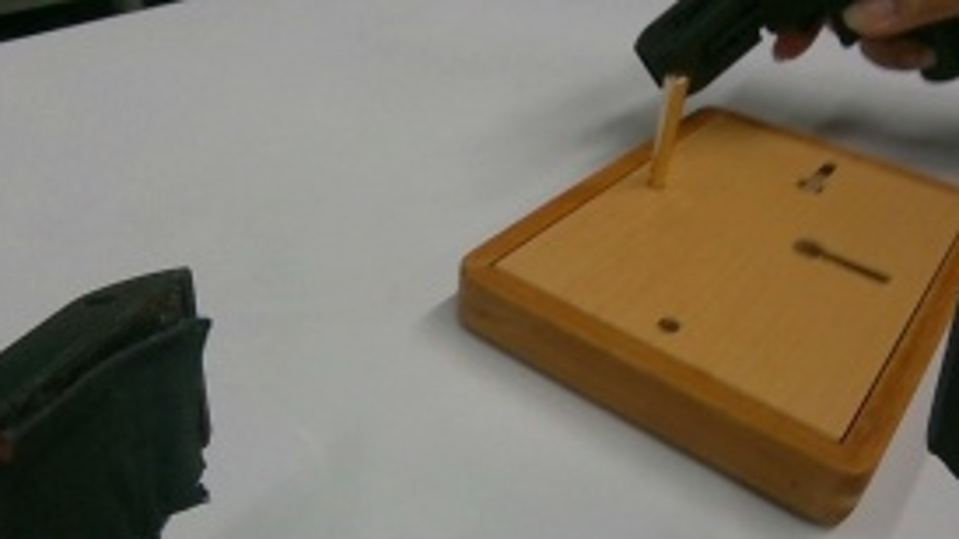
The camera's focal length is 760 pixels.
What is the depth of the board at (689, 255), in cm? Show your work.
Physical size ≈ 11.9 cm
Endpoints: (564, 192), (921, 371)
Size in the image = √((921 − 564)² + (371 − 192)²) = 399 px
Distance from the camera = focal length × physical size ÷ size in the image = 760 × 11.9 ÷ 399 = 22.7 cm
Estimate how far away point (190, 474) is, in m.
0.084
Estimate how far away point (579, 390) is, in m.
0.210
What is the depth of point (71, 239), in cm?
25.8
